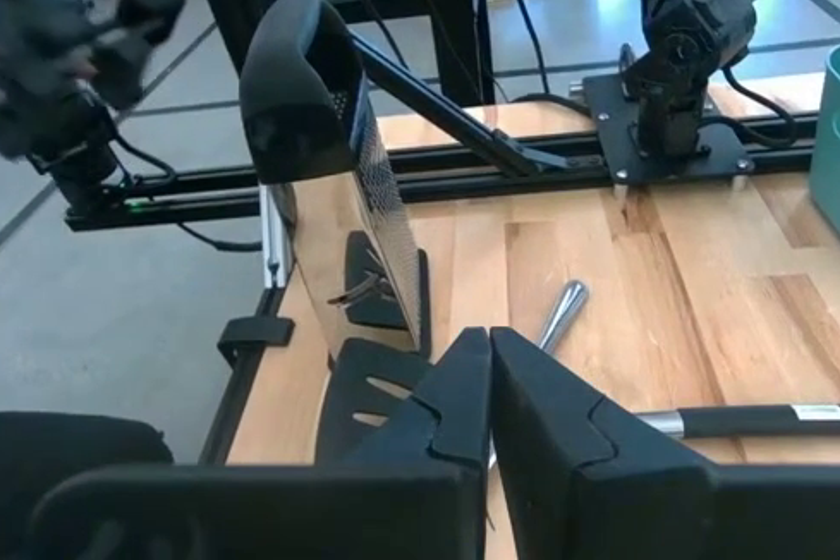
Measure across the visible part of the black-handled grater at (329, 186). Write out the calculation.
Physical size ≈ 22.4 cm
Opposite edges: (275, 6), (376, 341)
Apparent size = √((376 − 275)² + (341 − 6)²) = 350 px
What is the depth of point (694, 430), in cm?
33.1
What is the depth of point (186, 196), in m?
0.619
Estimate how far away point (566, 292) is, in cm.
43.9
